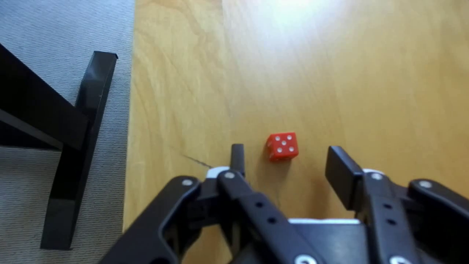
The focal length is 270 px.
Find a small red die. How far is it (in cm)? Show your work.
Position in the image: (282, 145)
Opposite edges: (268, 148), (297, 144)
Size in the image = sqrt((297 - 268)^2 + (148 - 144)^2) = 29 px
Actual size: about 1.8 cm
Distance = focal length * actual size / size in the image = 270 * 1.8 / 29 = 16.8 cm
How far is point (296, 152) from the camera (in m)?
0.169
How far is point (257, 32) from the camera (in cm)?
20.7
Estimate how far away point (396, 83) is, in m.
0.205
